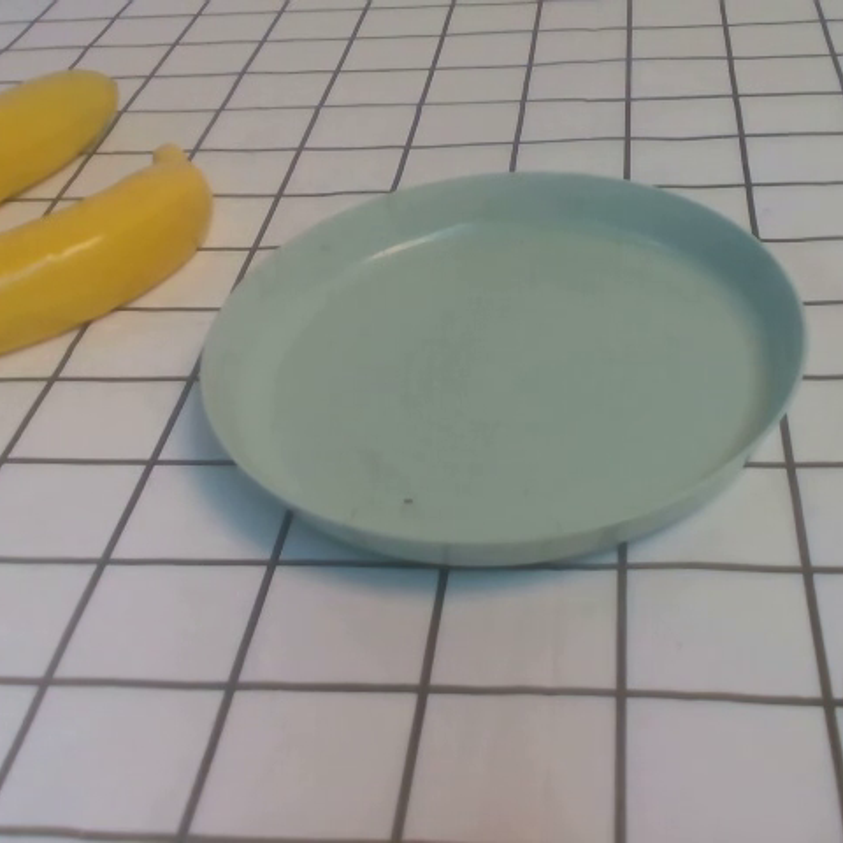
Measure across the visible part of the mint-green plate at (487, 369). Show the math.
Real size ≈ 19.5 cm
Edges: (202, 380), (800, 358)
Size in the image = √((800 − 202)² + (380 − 358)²) = 598 px
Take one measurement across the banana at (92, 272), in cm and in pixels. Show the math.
Real size ≈ 3.9 cm
Edges: (61, 210), (110, 307)
Size in the image = √((110 − 61)² + (307 − 210)²) = 109 px
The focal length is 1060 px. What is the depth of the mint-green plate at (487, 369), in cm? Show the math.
Depth = focal length × real size ÷ size in the image = 1060 × 19.5 ÷ 598 = 34.6 cm
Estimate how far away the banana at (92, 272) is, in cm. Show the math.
Depth = focal length × real size ÷ size in the image = 1060 × 3.9 ÷ 109 = 37.9 cm
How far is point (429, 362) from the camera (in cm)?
37.4
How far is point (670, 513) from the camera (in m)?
0.302
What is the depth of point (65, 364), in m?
0.391
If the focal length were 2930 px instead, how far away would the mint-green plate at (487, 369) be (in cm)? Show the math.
Depth = focal length × real size ÷ size in the image = 2930 × 19.5 ÷ 598 = 95.5 cm
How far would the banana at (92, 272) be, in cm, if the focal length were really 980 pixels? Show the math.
Depth = focal length × real size ÷ size in the image = 980 × 3.9 ÷ 109 = 35.1 cm
